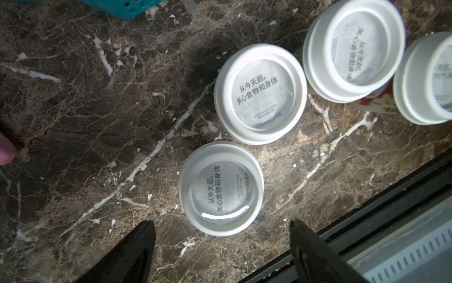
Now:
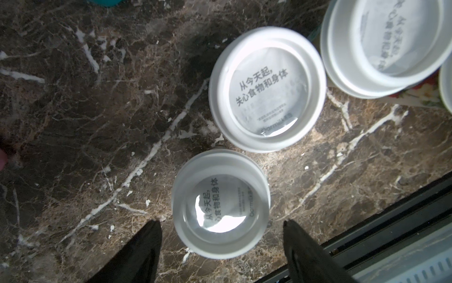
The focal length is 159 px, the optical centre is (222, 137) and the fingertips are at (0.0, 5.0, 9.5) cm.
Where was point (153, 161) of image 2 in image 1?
[157, 157]
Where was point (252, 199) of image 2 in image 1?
[248, 185]
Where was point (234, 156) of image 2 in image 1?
[234, 146]
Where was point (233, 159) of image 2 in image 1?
[233, 148]
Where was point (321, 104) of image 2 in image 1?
[303, 104]
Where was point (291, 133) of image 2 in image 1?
[281, 126]
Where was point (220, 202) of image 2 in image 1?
[221, 187]
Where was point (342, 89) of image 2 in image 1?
[321, 95]
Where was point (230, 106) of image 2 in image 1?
[232, 104]
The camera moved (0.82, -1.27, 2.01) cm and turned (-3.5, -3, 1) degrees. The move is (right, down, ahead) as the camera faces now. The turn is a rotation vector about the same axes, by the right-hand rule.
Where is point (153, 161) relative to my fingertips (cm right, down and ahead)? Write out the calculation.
Same point in image 1: (157, 157)
Lens distortion: small
Corrected for the turn = (157, 157) rotated by (3.5, 3, -1) degrees = (167, 148)
Shift in x = 167 - 153 = 14 px
Pixels from centre = 167 - 222 = -55 px
Depth = (focal length · move right - pixels from centre · move ahead) / shift = (159 · 0.82 - (-55) · 2.01) / 14 = (130.38 - (-110.55)) / 14 = 240.93 / 14 = 17.2 cm
Right of the camera ≈ -7.4 cm
Down from the camera ≈ 2.4 cm
From the fingertips = (right, down, depth) - fingertips = (-7.4, 2.4, 17.2) - (0.0, 5.0, 9.5) = (-7.4, -2.6, 7.7) cm
If I closed now, would that point be between the fingertips? no
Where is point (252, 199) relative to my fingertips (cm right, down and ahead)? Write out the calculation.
Same point in image 1: (248, 185)
Lens distortion: small
Corrected for the turn = (248, 185) rotated by (3.5, 3, -1) degrees = (257, 174)
Shift in y = 174 - 199 = -25 px
Pixels from centre = 174 - 137 = 37 px
Depth = (focal length · move down - pixels from centre · move ahead) / shift = (159 · (-1.27) - 37 · 2.01) / (-25) = (-201.93 - 74.37) / (-25) = -276.3 / (-25) = 11.1 cm
Right of the camera ≈ 2.1 cm
Down from the camera ≈ 4.0 cm
From the fingertips = (right, down, depth) - fingertips = (2.1, 4.0, 11.1) - (0.0, 5.0, 9.5) = (2.1, -1.0, 1.6) cm
If I closed now, would that point be between the fingertips? no
